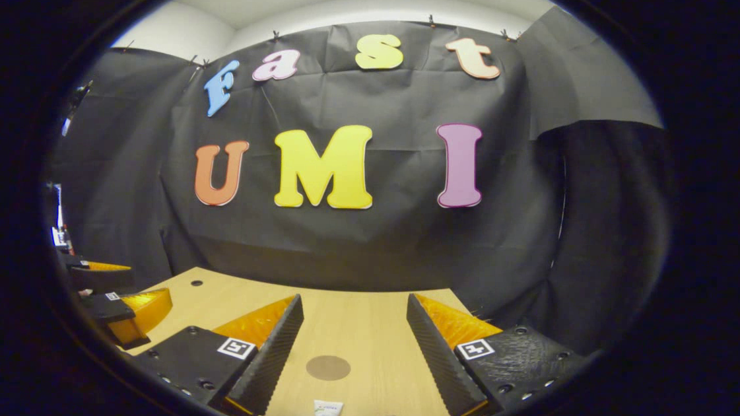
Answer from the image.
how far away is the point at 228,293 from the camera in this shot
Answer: about 59.4 cm
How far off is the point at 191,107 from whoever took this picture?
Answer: about 61.1 cm
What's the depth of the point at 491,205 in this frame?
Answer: about 65.6 cm
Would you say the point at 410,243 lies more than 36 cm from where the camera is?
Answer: yes
